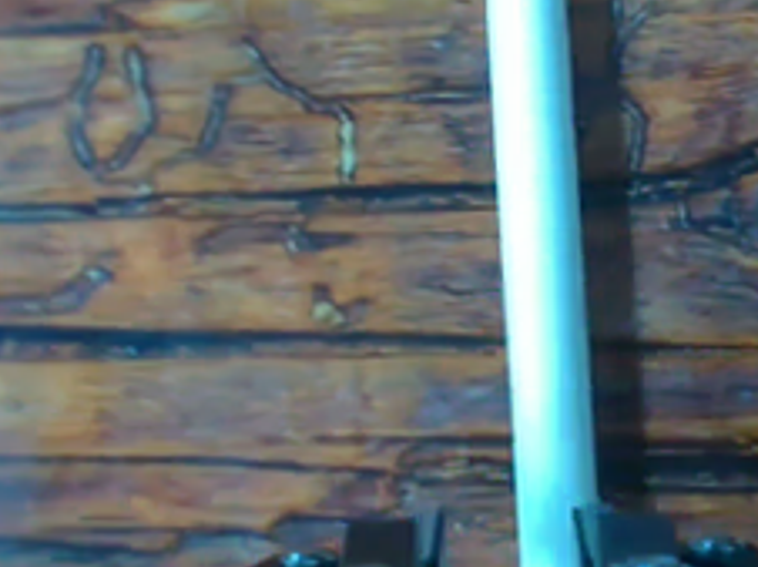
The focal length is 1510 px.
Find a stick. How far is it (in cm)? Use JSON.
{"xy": [528, 135], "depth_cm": 26.5}
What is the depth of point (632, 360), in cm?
28.4
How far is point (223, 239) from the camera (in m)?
0.296
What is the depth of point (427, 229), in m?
0.292
